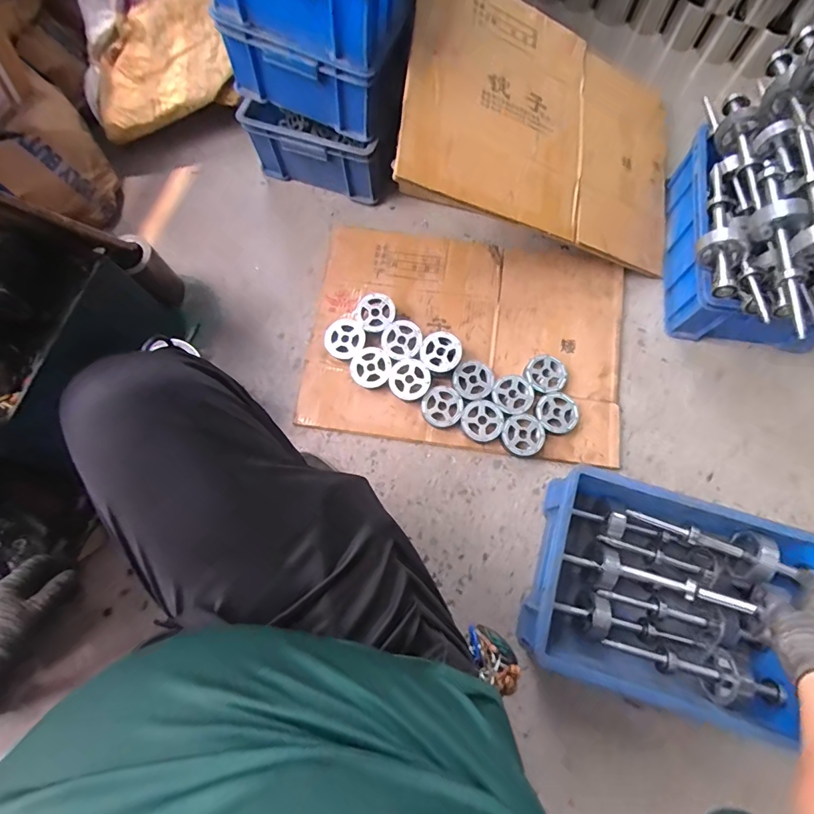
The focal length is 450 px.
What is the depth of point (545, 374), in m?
0.864
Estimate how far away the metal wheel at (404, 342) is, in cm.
87.4
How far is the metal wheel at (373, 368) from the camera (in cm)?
87.7
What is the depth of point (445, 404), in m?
0.846
